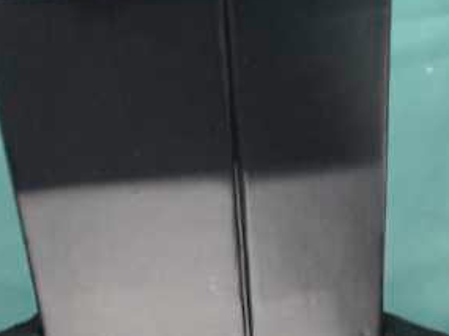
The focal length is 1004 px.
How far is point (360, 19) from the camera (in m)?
0.13
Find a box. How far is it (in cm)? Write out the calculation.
Location: (188, 324)
Endpoints: (35, 287), (382, 287)
Size in the image = 382 − 35 = 347 px
Real size ≈ 5.1 cm
Depth = focal length × real size ÷ size in the image = 1004 × 5.1 ÷ 347 = 14.8 cm
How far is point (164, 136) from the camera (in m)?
0.14
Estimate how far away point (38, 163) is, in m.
0.14
